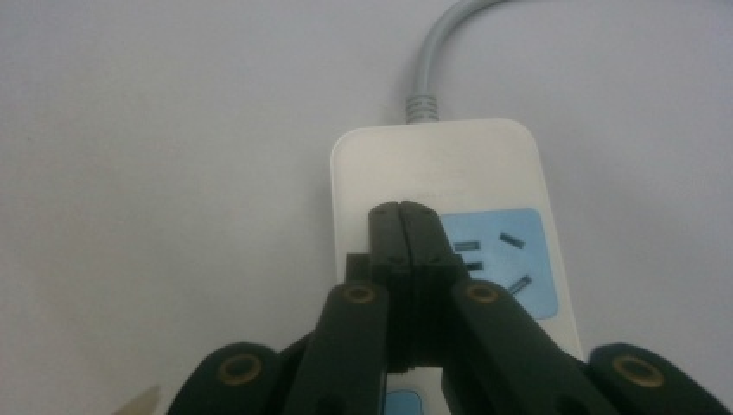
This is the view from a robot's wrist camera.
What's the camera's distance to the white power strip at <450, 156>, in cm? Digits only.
12.4
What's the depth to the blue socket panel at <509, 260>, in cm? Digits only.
11.5
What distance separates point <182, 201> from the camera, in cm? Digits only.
14.9
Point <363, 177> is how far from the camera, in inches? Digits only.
4.8
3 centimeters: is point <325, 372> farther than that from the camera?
Yes
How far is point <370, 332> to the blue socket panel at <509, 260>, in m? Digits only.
0.069
